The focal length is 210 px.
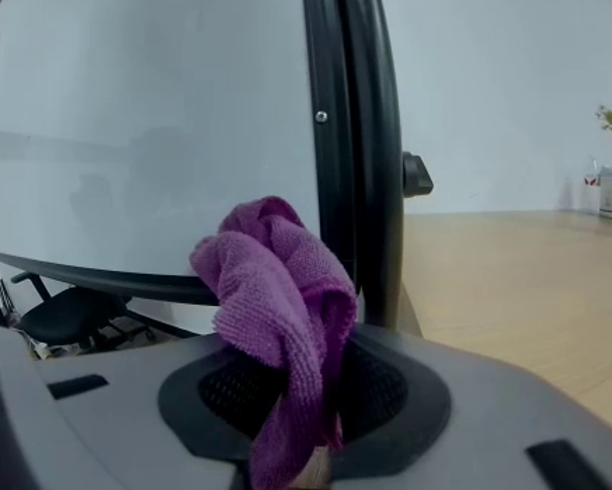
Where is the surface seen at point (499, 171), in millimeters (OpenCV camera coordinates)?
(720, -249, 592)

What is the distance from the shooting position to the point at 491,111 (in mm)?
533

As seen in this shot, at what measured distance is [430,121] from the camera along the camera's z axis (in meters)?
0.599

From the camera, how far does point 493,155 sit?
0.580 m

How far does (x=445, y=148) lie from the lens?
61.7cm

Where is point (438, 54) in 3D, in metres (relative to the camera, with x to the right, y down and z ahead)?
(0.493, -0.682, 0.511)

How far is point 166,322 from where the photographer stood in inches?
43.38

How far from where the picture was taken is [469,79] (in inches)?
20.31

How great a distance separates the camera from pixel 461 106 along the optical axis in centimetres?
55.7

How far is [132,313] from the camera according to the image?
1.126 m

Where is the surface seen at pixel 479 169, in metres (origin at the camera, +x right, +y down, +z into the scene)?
(0.634, -0.258, 0.610)

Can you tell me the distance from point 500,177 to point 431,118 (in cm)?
34.8

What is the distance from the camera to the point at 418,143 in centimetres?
63.2
